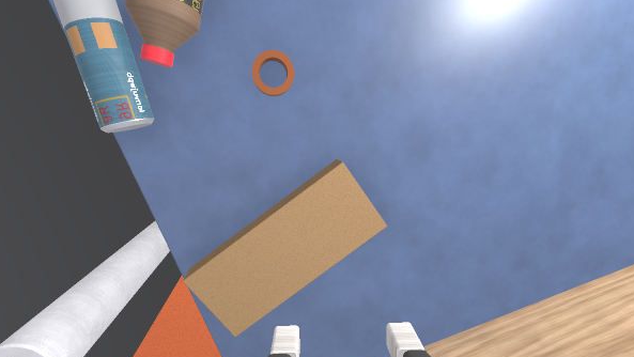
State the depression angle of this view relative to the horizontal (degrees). About 78 degrees.
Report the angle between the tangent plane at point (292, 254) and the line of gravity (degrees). About 90 degrees.
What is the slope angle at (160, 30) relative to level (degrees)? About 41 degrees.
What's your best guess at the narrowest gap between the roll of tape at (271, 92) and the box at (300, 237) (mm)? About 101 mm.
